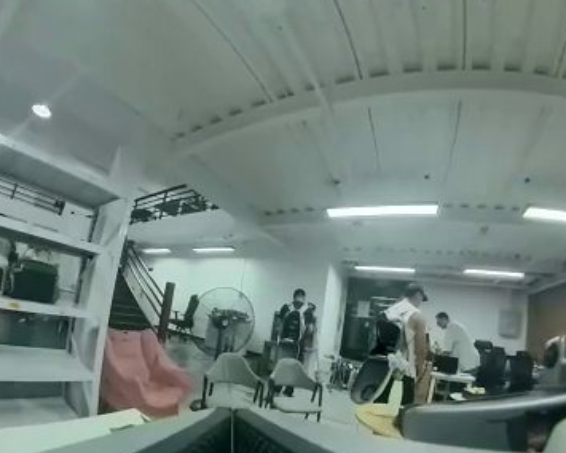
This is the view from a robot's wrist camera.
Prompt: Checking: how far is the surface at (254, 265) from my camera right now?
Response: 5.21 m

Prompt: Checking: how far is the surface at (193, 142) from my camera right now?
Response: 2.39 m

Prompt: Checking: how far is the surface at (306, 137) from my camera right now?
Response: 2.52 m

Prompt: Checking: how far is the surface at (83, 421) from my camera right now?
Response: 0.39 m

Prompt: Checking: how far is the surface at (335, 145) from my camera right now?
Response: 2.58 m

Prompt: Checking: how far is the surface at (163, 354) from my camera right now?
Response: 1.82 m

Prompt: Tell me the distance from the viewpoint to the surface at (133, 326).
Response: 3.96 m

